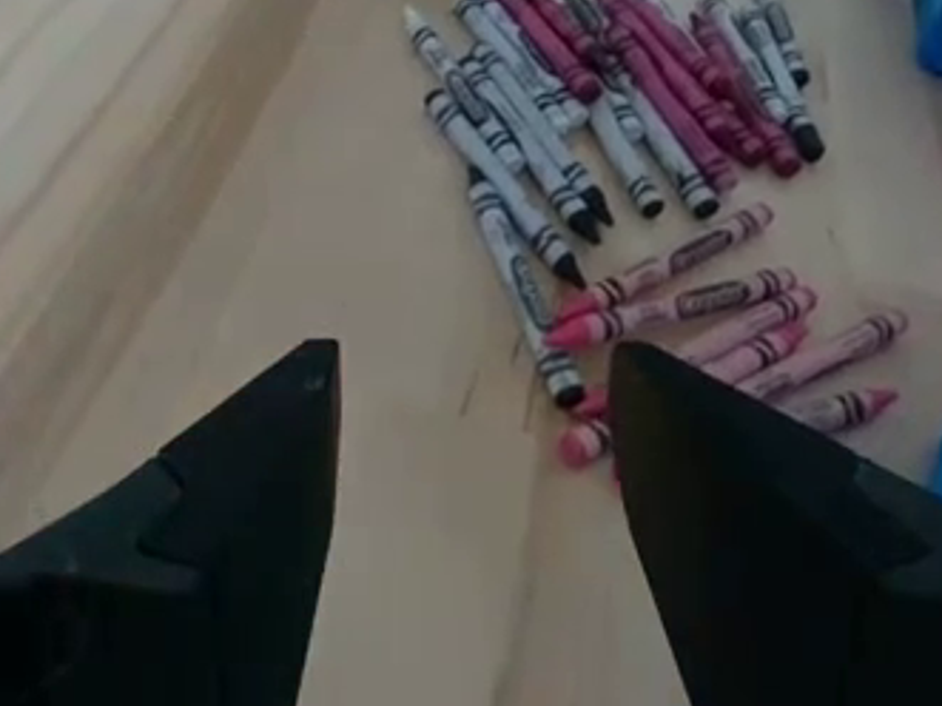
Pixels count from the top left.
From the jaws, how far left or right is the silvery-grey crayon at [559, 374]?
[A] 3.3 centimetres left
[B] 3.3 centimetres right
B
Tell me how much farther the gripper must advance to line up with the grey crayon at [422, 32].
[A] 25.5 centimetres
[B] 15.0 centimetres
A
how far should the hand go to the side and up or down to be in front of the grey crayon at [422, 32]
0.3 centimetres left; 0.5 centimetres up
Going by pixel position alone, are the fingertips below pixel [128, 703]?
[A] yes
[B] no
B
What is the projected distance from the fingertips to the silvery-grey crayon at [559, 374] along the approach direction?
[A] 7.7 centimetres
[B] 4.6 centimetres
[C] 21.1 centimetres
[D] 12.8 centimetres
D
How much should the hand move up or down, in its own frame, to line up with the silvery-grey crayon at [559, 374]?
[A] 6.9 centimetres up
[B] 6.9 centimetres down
B
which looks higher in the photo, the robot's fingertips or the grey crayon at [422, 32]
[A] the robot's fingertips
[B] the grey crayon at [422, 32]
B
